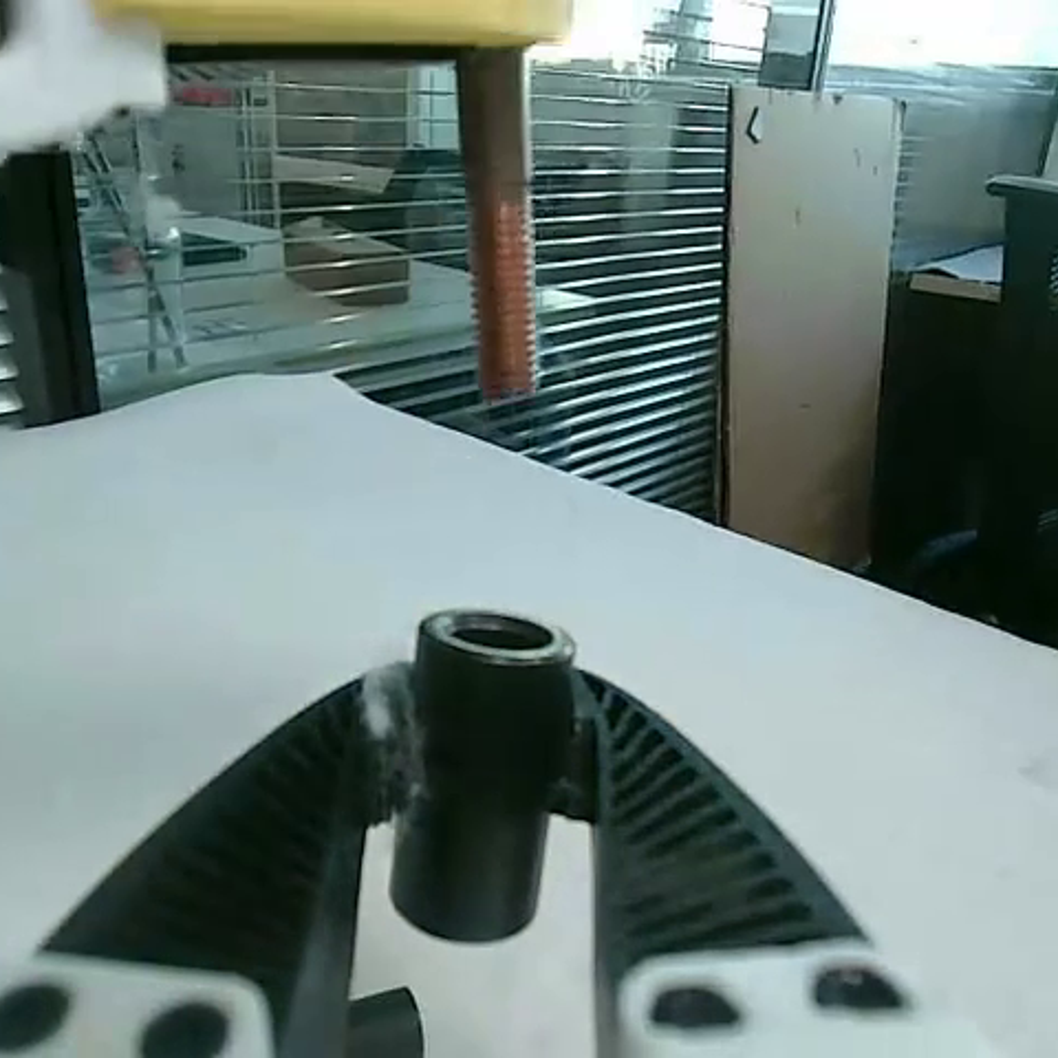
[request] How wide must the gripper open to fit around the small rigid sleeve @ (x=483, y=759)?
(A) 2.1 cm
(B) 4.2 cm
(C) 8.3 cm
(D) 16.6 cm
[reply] A
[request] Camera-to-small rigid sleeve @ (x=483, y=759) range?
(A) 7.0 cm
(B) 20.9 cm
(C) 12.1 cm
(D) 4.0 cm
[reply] C
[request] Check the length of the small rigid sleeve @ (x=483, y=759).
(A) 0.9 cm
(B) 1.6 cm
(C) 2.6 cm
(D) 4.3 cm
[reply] D
